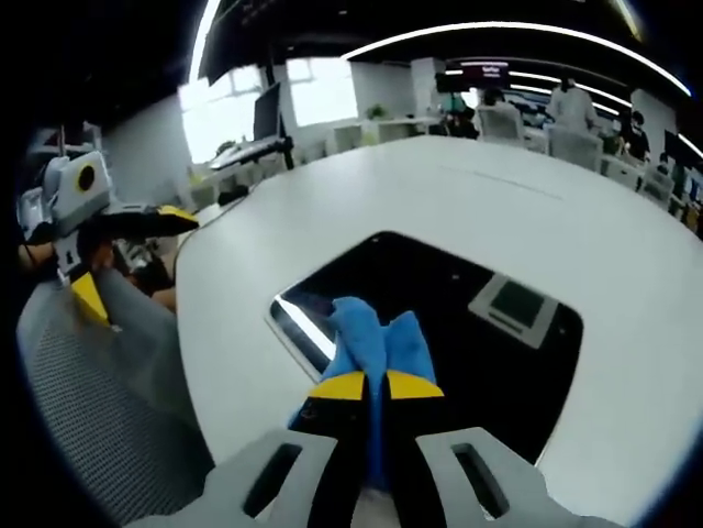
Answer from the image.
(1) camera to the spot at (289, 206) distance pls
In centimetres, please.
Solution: 40.2
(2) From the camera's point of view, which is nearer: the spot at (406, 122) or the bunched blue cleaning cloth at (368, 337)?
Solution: bunched blue cleaning cloth at (368, 337)
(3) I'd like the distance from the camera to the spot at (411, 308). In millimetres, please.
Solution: 169
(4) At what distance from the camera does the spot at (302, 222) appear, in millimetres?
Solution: 331
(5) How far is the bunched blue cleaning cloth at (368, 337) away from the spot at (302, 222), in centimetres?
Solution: 25.1
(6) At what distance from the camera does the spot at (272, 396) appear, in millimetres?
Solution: 128
